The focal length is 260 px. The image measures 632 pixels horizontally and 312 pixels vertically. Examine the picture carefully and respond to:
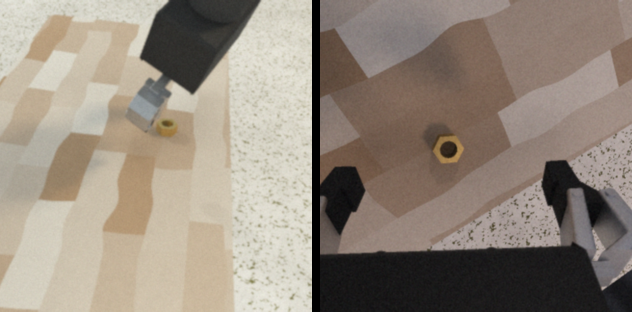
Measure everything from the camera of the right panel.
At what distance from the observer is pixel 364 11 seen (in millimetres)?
154

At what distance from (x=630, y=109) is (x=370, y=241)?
244 mm

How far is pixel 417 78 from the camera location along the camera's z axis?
0.566 ft

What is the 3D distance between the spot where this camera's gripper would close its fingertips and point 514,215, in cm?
10.6

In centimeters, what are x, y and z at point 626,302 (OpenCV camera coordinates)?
(94.6, 92.0, 158.1)

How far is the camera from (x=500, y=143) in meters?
0.201

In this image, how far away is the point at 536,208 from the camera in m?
0.228

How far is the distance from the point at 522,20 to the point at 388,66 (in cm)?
9.8

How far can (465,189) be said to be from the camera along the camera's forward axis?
20.4cm

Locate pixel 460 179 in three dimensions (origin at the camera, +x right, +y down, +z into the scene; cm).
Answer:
(-1.2, 1.8, 20.1)

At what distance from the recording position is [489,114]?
7.57 inches

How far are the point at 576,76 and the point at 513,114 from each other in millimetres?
61

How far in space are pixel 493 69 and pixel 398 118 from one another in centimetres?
7.5

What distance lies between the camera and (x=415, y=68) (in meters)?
0.170

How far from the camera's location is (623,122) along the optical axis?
22.8 cm

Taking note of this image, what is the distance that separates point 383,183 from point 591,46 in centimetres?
19.1

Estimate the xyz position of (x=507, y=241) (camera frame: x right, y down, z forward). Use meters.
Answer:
(0.028, 0.077, 0.230)

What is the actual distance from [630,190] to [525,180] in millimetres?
119

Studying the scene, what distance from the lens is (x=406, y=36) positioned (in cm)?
16.4
